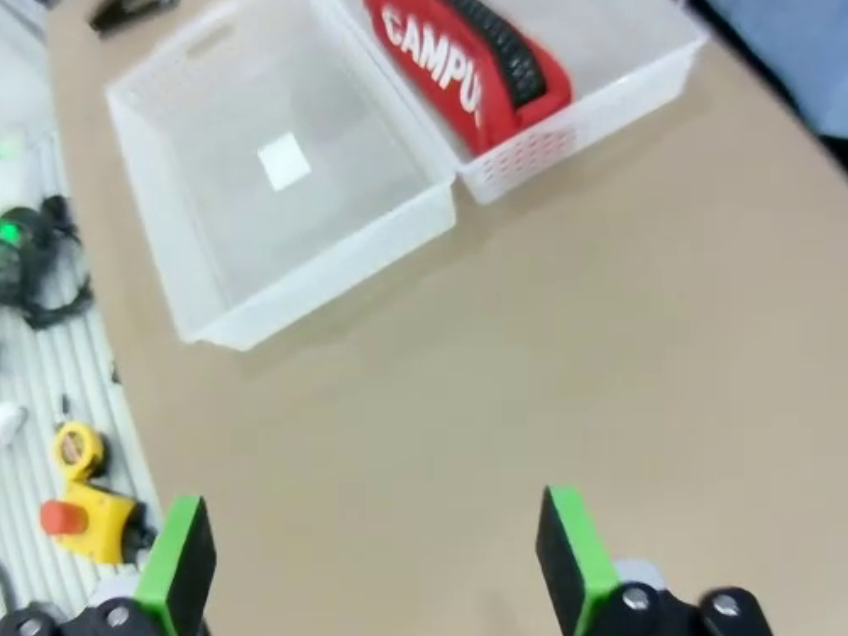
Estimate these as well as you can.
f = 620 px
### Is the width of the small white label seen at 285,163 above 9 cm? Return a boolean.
false

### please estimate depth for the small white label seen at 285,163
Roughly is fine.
20 in

